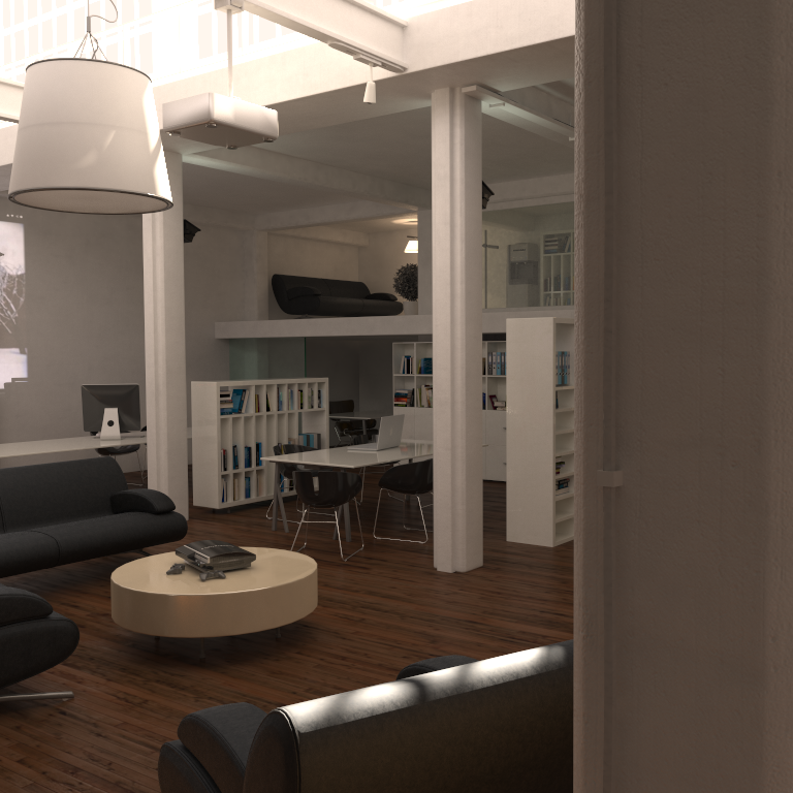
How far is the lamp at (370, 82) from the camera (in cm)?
849.6
